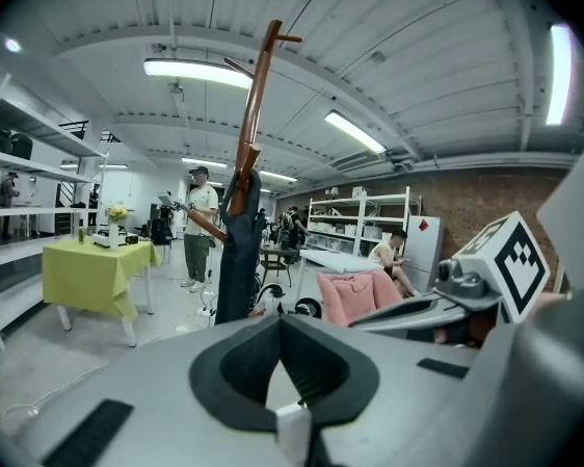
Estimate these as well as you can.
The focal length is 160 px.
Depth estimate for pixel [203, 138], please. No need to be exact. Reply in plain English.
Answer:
Pixel [203, 138] is at a depth of 293 cm.
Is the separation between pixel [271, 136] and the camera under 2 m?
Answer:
No.
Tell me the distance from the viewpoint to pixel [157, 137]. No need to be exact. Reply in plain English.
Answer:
From the lens, pixel [157, 137] is about 256 cm away.
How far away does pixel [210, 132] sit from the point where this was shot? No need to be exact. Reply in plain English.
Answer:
The estimated depth of pixel [210, 132] from the camera is 244 cm.
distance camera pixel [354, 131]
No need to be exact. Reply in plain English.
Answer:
The depth of pixel [354, 131] is 190 cm.
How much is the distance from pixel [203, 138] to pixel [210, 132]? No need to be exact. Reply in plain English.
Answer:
The direct distance between pixel [203, 138] and pixel [210, 132] works out to 72 cm.
